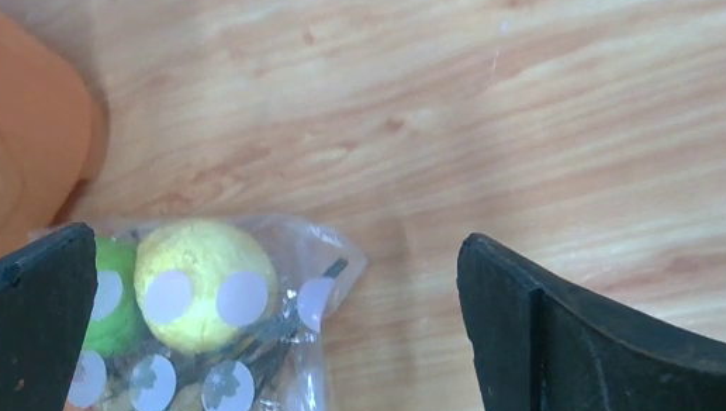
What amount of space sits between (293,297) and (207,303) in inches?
1.68

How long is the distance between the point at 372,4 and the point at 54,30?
256 millimetres

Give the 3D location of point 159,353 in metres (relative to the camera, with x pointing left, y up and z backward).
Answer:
(0.095, -0.069, -0.277)

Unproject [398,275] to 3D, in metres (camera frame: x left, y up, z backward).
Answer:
(-0.019, -0.038, -0.337)

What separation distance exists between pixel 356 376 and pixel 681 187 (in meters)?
0.19

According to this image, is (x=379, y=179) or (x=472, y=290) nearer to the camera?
(x=472, y=290)

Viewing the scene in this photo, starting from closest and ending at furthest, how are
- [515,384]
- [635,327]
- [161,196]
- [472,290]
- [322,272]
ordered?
[635,327] → [515,384] → [472,290] → [322,272] → [161,196]

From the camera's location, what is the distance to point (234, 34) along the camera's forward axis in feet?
1.30

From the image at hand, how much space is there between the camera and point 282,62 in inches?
15.01

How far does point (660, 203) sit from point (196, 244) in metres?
0.23

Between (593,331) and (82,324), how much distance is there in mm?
108

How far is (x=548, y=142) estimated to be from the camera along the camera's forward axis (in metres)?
0.33

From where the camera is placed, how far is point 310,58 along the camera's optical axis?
1.235 feet

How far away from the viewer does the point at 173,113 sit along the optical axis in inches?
15.58

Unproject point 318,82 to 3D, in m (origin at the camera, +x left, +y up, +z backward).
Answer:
(0.028, 0.077, -0.372)

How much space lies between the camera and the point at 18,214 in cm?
34.9

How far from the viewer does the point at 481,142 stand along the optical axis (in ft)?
1.11

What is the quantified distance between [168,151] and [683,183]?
0.976ft

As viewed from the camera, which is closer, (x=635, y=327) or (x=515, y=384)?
(x=635, y=327)

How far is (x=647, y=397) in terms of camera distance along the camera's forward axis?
0.07m

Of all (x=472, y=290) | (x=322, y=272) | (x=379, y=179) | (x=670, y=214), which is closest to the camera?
(x=472, y=290)

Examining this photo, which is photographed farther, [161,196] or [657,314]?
[161,196]

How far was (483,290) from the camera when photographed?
0.13 metres
